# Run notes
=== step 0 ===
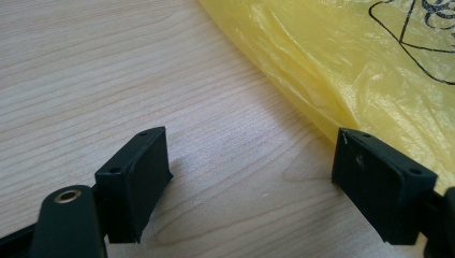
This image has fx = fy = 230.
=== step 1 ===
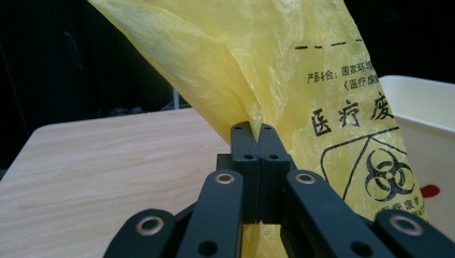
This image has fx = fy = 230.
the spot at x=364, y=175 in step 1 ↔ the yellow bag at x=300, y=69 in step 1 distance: 8 cm
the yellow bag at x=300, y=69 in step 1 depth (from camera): 15 cm
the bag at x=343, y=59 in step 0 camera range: 12 cm
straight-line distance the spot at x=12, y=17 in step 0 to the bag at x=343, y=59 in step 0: 21 cm
